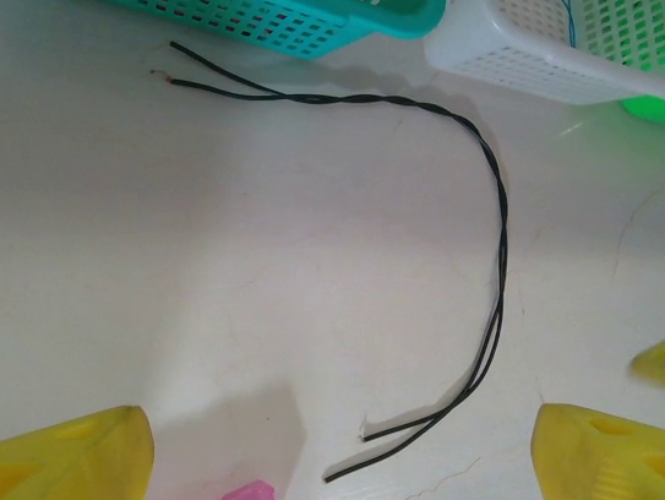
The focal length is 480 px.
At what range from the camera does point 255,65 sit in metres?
0.33

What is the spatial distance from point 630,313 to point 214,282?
0.40 metres

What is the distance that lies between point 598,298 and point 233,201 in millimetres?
351

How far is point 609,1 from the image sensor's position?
1.515 feet

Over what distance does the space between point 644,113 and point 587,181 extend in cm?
11.3

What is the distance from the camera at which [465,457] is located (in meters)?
0.36

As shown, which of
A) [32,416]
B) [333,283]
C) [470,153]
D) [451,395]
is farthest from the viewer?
[470,153]

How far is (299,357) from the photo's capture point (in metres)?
0.31

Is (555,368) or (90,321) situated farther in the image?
(555,368)

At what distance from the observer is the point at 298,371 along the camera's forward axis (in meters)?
0.31

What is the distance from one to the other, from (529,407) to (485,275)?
11.4 cm

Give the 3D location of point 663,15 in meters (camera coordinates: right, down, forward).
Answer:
(0.295, -0.209, 0.424)

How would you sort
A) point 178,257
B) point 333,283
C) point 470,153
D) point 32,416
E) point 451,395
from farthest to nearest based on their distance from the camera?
point 470,153 > point 451,395 > point 333,283 > point 178,257 > point 32,416

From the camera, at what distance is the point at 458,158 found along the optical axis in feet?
1.31

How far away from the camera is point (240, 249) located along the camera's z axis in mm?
308

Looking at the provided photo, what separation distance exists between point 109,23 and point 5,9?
54 mm

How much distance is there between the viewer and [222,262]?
30.2cm

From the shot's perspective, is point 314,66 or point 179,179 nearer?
point 179,179

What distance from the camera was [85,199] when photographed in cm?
27.3

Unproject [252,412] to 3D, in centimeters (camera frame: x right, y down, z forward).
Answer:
(-4.9, 10.0, 29.5)

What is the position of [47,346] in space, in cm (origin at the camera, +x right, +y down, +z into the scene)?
(-15.2, 5.1, 25.4)

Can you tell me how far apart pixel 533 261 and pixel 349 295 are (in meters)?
0.18

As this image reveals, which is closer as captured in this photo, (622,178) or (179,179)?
(179,179)
